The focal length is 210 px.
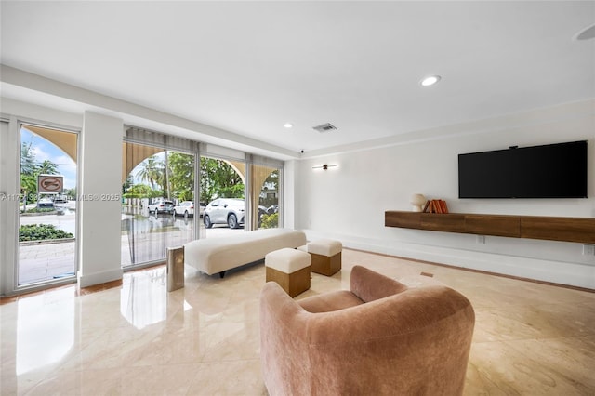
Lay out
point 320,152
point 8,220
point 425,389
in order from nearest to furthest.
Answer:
point 425,389
point 8,220
point 320,152

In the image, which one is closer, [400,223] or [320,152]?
[400,223]

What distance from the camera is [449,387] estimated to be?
820 mm

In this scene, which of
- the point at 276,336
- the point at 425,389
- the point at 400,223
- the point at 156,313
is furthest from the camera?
the point at 400,223

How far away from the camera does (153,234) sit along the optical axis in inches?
145

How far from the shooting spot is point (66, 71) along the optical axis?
7.22ft

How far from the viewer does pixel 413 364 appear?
725mm

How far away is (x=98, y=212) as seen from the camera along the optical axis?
2.83 m

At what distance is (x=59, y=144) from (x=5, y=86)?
0.86 m

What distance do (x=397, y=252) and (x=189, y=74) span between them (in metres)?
4.55

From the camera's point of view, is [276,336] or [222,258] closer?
[276,336]

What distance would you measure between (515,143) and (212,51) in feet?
14.6

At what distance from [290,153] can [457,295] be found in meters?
5.11

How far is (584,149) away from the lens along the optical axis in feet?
9.08

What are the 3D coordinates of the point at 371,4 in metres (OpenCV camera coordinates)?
(0.51, -1.34, 1.44)

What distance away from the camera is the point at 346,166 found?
5.19 m

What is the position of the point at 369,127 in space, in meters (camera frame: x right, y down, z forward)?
(1.35, -1.31, 3.91)

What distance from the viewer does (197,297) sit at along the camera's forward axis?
2.50 m

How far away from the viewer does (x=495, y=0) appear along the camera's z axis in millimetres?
1411

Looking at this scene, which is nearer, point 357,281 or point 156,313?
point 357,281

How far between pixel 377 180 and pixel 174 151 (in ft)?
13.8

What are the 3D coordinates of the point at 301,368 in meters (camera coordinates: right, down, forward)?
(0.02, 0.70, 0.86)

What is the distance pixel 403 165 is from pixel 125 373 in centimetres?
484
